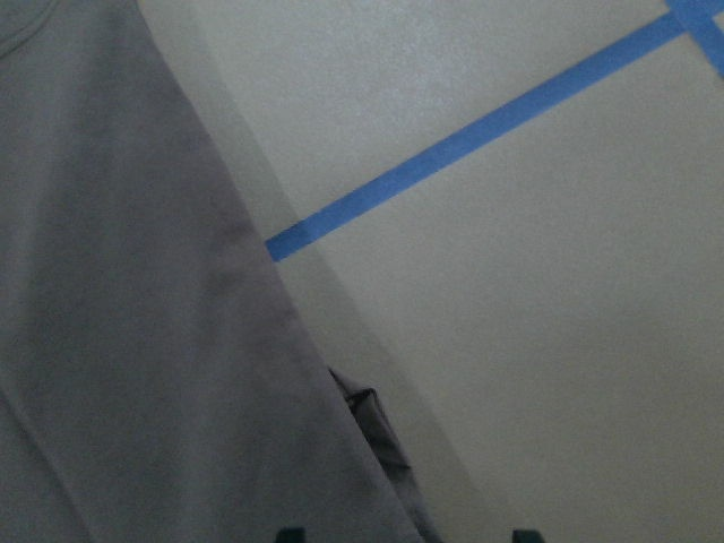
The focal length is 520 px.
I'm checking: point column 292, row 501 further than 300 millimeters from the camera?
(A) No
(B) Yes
(A)
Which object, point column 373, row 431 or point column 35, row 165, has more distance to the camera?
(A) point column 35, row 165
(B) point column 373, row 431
(A)
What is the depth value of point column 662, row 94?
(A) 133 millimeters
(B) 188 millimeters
(B)
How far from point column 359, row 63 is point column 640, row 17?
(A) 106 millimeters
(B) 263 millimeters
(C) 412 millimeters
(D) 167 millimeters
(A)
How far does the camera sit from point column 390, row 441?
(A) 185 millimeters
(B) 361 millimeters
(A)
